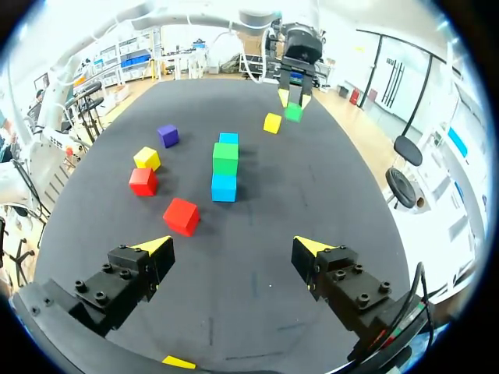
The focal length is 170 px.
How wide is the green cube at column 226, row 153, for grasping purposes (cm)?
The green cube at column 226, row 153: about 2.9 centimetres.
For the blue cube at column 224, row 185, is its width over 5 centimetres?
no
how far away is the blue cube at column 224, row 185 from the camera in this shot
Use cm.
About 20.1 centimetres.
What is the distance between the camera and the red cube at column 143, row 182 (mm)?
It's roughly 191 millimetres from the lens.
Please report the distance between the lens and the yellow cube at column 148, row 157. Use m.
0.220 metres.
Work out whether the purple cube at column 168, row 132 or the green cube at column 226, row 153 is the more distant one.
The purple cube is the farther one.
